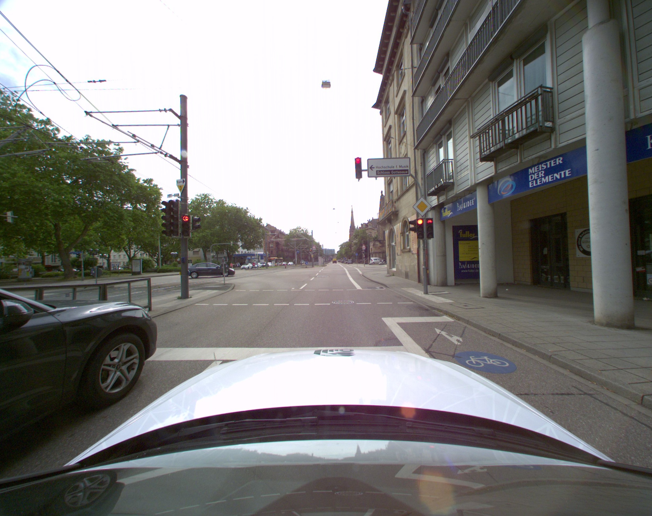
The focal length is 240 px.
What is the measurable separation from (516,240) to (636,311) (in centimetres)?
684

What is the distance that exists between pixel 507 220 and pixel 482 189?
16.9ft

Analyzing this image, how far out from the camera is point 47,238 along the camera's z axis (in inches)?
1390

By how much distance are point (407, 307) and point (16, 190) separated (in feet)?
114

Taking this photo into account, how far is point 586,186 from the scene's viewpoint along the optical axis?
4.90 metres

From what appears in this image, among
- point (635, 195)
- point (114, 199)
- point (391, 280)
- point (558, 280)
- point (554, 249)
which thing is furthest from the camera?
point (114, 199)

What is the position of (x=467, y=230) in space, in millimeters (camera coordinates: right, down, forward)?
(6868, -1301, 12234)

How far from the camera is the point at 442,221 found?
12065mm

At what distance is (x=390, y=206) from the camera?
17884mm

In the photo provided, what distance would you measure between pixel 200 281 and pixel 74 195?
21.6 m

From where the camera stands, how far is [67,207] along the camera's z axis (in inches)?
1003

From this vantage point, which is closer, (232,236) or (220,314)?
(220,314)

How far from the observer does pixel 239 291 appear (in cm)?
1172

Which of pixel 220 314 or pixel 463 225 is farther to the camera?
pixel 463 225

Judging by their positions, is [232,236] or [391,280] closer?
[391,280]

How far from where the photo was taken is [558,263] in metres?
10.1

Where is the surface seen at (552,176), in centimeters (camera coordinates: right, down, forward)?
(556, -196, 610)

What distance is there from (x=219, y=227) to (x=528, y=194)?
69.8m

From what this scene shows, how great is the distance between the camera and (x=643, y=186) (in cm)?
697

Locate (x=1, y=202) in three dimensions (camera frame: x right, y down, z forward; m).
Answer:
(-30.31, -4.93, 22.45)

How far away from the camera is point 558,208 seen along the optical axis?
961cm

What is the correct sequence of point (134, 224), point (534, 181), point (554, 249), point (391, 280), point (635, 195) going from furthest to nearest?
point (134, 224) → point (391, 280) → point (554, 249) → point (635, 195) → point (534, 181)

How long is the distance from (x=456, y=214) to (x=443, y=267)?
2.78 m
